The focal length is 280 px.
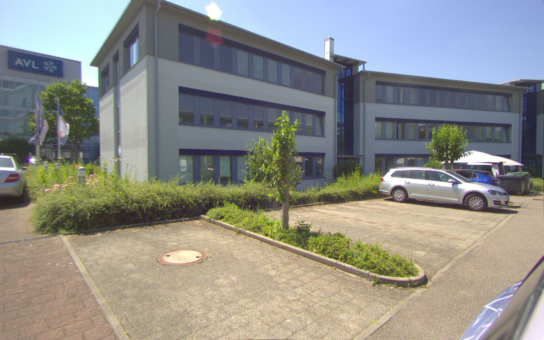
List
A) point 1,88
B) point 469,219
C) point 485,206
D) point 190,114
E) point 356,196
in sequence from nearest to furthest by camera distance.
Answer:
point 469,219
point 485,206
point 356,196
point 190,114
point 1,88

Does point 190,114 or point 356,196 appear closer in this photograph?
point 356,196

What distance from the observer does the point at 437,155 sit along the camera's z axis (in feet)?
43.8

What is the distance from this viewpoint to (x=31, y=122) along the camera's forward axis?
3118 centimetres

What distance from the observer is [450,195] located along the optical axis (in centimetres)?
1055

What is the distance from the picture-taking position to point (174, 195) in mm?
6994

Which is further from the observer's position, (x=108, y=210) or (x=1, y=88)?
(x=1, y=88)

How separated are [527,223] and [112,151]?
22.5 metres

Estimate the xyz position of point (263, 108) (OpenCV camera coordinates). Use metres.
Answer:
(-0.29, -3.74, 18.72)

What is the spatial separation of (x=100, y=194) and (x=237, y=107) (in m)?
12.0

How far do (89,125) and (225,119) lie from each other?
25842 mm

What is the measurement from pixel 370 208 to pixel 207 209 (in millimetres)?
5591

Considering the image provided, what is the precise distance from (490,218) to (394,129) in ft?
63.5

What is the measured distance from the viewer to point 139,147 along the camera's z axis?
1506 centimetres

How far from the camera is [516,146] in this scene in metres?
30.1

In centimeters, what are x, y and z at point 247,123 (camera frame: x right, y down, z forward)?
(-135, -267, 1801)

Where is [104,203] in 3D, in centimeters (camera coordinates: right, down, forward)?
(-337, 72, 577)

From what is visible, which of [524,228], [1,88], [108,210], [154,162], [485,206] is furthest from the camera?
[1,88]

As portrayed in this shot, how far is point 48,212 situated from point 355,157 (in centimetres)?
2375

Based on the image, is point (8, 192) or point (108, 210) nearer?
point (108, 210)

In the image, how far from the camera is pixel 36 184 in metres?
8.53

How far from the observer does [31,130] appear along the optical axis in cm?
3099

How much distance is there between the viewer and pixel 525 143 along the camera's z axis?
30.5m
